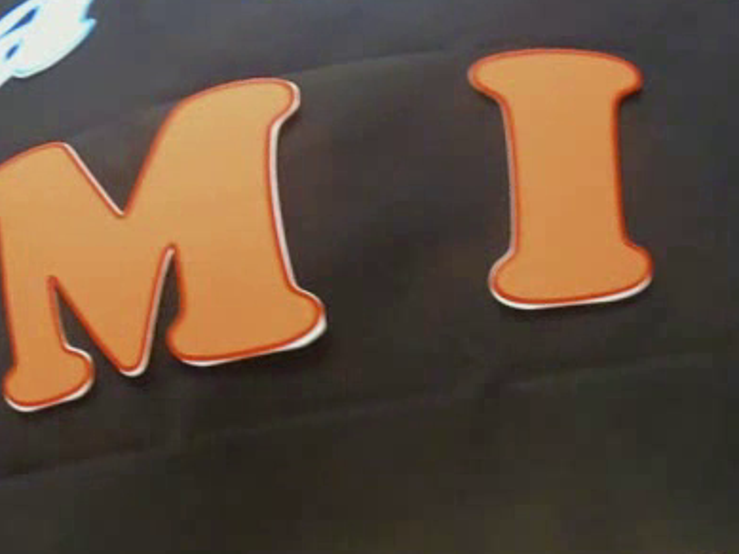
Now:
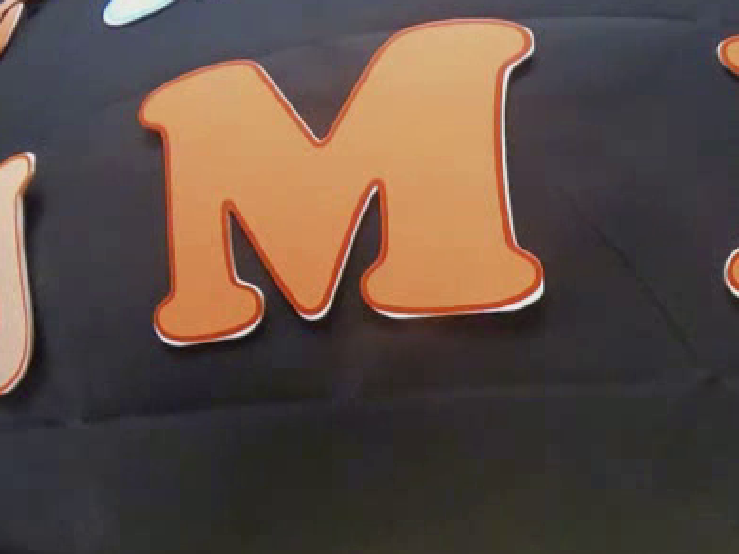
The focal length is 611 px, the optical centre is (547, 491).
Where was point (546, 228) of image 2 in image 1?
[321, 267]
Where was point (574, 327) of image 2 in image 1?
[363, 352]
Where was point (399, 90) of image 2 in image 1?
[183, 157]
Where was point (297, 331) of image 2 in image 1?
[122, 387]
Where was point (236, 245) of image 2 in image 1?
[62, 315]
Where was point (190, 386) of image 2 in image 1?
[43, 446]
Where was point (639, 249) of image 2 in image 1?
[408, 274]
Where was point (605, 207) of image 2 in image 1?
[372, 240]
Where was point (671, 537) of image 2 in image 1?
[490, 536]
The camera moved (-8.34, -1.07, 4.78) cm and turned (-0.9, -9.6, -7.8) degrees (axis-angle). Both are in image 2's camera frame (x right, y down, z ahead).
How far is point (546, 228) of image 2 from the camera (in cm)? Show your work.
Same point in image 1: (321, 267)
Lens distortion: too large to triangulate
Depth ≈ 45.2 cm
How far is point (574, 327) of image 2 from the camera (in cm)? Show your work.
Same point in image 1: (363, 352)
Lens distortion: too large to triangulate
Depth ≈ 49.5 cm
